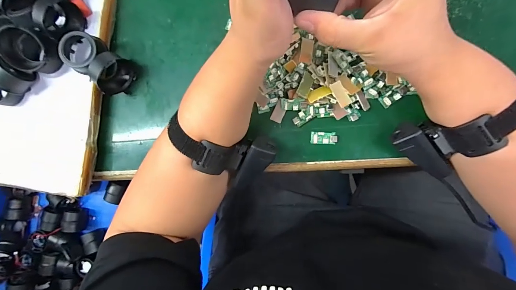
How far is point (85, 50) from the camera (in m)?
0.33
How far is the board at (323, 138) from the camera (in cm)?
33.1
